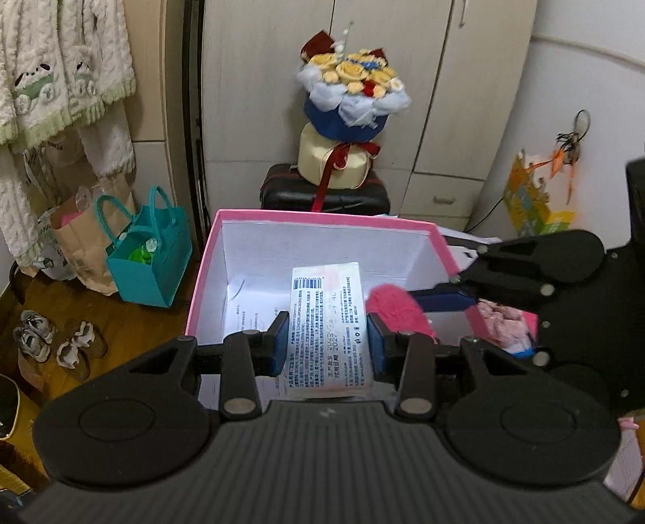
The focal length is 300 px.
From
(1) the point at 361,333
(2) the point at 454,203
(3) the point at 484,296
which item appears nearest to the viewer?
(1) the point at 361,333

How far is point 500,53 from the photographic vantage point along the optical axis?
72.6 centimetres

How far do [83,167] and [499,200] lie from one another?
1641 mm

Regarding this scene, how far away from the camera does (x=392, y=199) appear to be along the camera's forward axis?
109.7cm

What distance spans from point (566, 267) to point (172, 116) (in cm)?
112.8

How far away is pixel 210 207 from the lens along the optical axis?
101.4cm

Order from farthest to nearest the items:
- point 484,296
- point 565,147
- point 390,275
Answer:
point 565,147
point 390,275
point 484,296

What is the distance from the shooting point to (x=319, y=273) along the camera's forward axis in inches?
6.78

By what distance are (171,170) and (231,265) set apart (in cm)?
90.1

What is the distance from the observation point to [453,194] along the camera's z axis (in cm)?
111.3

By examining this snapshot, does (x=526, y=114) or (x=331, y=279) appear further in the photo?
(x=526, y=114)

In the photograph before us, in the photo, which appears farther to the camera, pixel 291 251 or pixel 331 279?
pixel 291 251

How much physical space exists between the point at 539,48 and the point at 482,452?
1.253 m

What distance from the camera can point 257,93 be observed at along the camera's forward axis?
773 millimetres

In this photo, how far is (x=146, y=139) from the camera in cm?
89.5

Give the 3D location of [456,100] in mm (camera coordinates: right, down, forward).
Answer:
(436, -494, 850)

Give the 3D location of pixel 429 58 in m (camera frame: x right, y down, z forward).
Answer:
(0.321, -0.586, 0.748)

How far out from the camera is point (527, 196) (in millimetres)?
719

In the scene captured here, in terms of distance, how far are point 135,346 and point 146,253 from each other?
0.374 metres

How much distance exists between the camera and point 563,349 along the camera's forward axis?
9.5cm

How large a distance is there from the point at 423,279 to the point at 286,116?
0.722 m

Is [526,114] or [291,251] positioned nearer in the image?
[291,251]

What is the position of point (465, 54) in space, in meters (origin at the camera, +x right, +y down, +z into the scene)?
(0.447, -0.621, 0.737)
